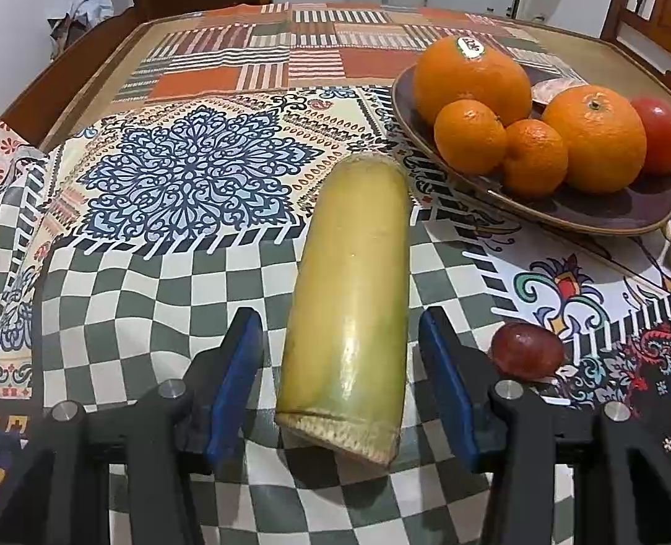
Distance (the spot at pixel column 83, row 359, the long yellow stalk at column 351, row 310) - 10 cm
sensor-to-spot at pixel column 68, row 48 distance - 56 cm
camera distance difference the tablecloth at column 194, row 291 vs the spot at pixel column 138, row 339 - 3 cm
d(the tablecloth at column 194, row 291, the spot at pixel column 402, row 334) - 9 cm
